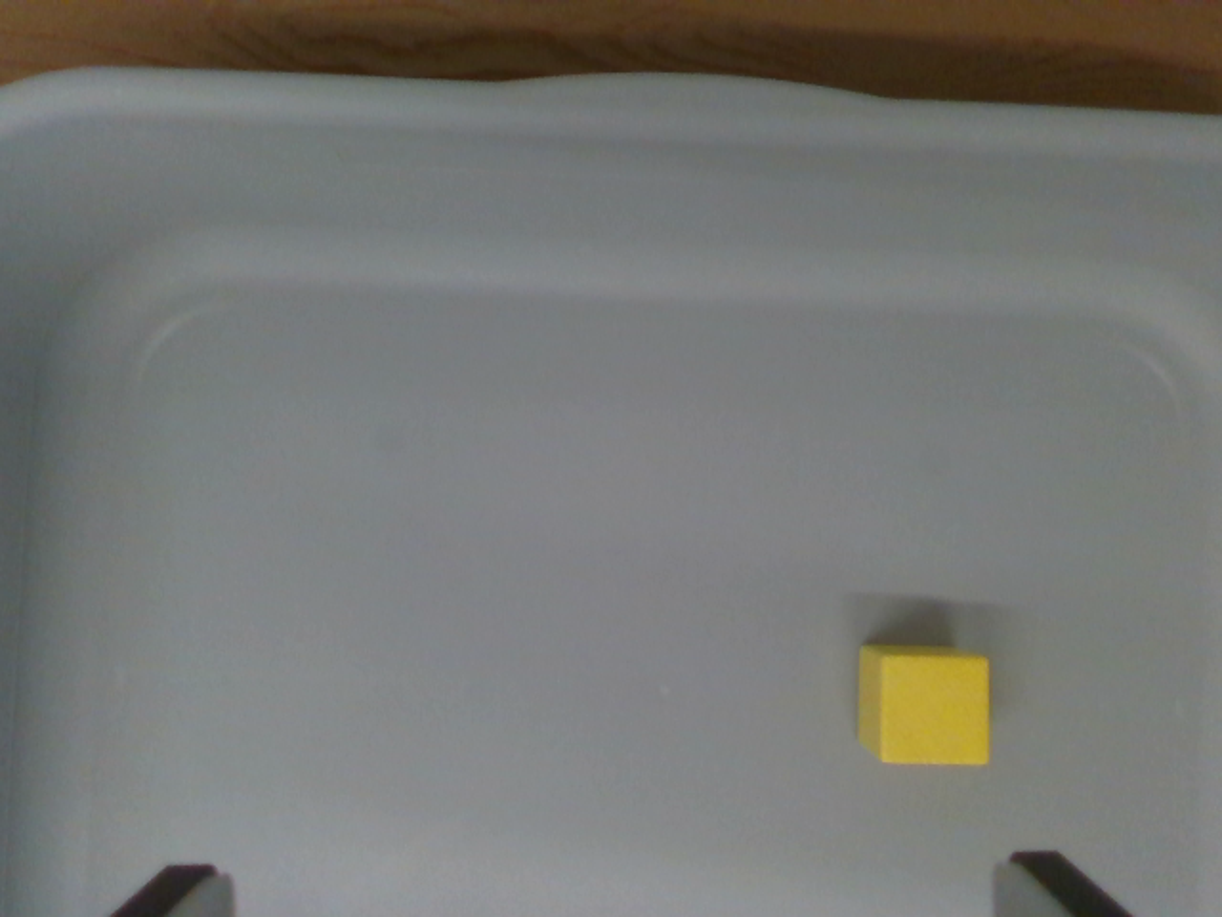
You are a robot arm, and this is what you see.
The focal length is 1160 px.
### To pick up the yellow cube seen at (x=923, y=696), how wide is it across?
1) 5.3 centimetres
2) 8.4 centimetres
1

